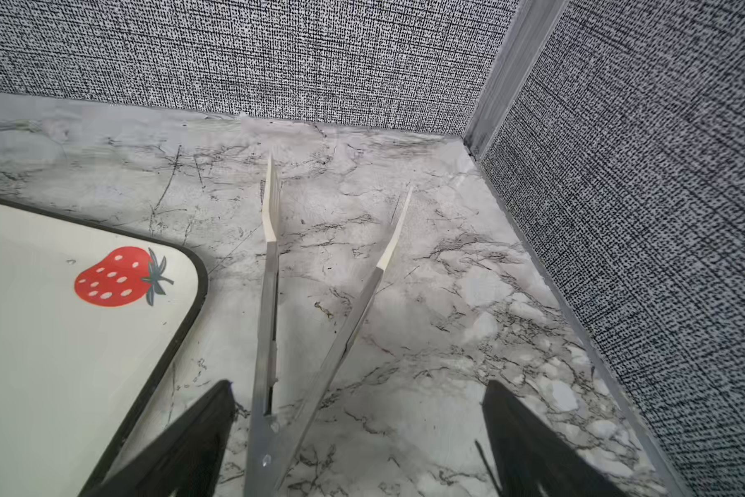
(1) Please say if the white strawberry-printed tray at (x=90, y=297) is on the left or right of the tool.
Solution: Left.
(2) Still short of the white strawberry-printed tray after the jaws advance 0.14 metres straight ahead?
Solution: No.
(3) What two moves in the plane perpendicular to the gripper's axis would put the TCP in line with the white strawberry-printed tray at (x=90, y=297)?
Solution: Left: 0.193 metres, down: 0.038 metres.
